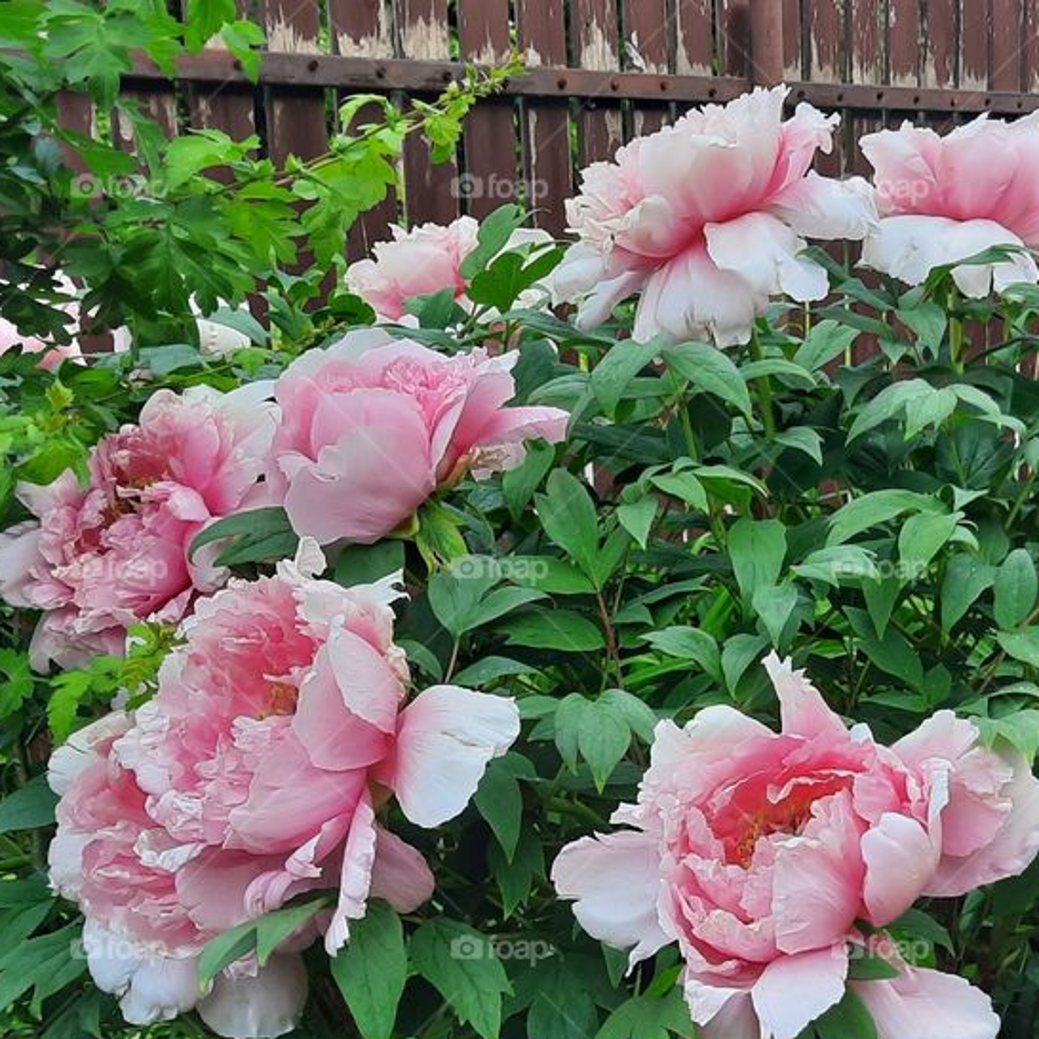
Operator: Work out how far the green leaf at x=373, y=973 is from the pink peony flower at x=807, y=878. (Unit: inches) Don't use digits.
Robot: six inches
